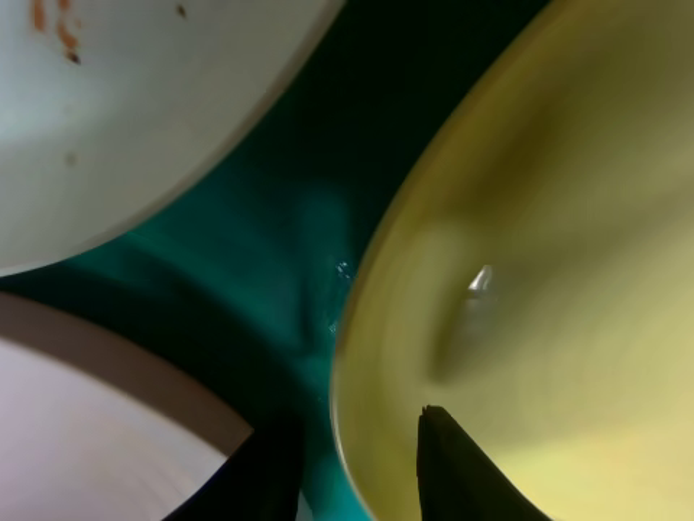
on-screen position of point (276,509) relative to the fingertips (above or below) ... below
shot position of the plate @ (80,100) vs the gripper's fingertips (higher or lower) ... higher
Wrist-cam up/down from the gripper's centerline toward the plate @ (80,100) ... up
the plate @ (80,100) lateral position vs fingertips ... left by 1.6 inches
